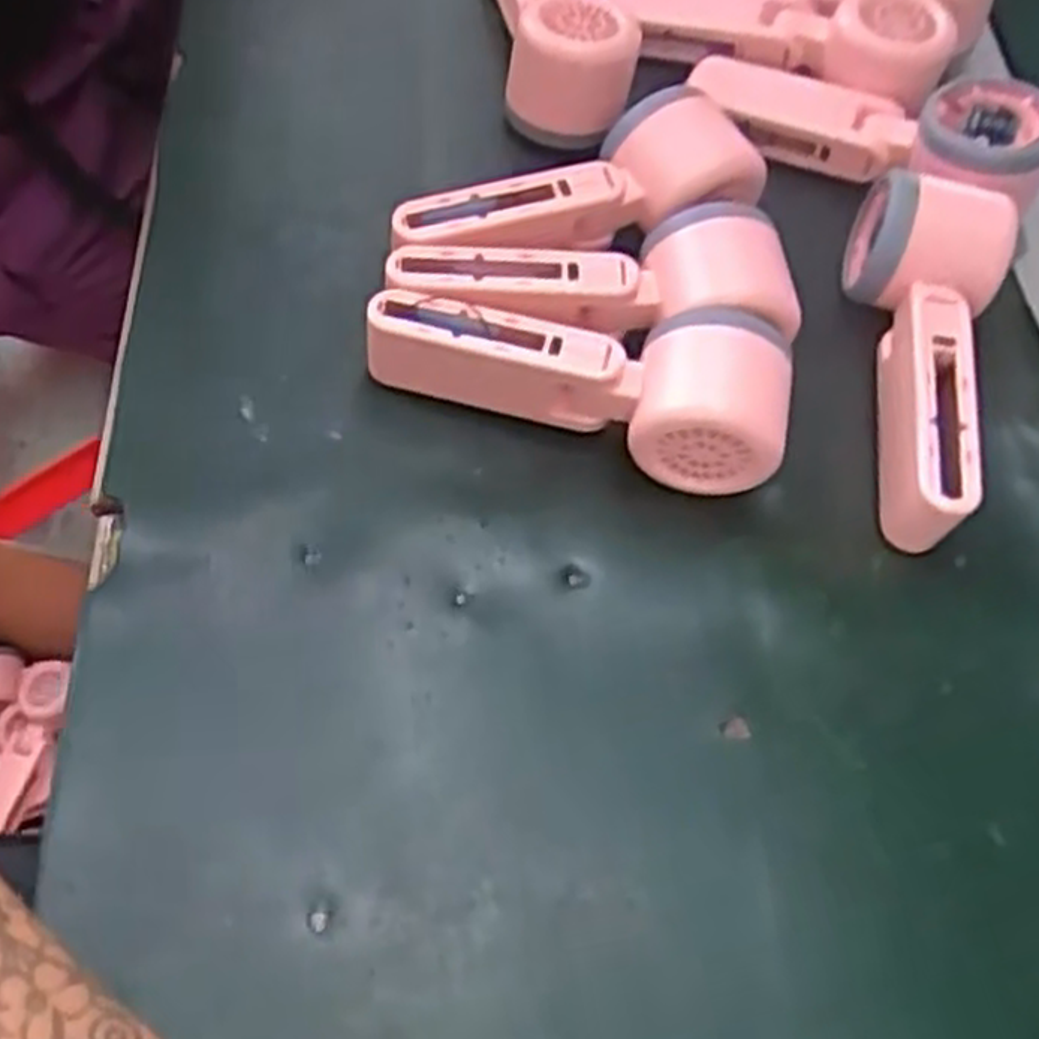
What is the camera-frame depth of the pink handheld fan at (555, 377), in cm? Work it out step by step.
Opposite edges: (372, 379), (791, 406)
Real span across the view ≈ 17.0 cm
Apparent span = √((791 − 372)² + (406 − 379)²) = 420 px
Focal length ≈ 1150 px
Depth = focal length × real span ÷ apparent span = 1150 × 17.0 ÷ 420 = 46.5 cm
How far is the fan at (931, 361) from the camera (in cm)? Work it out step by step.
Opposite edges: (938, 178), (891, 546)
Real span across the view ≈ 15.4 cm
Apparent span = √((938 − 891)² + (546 − 178)²) = 371 px
Depth = focal length × real span ÷ apparent span = 1150 × 15.4 ÷ 371 = 47.7 cm
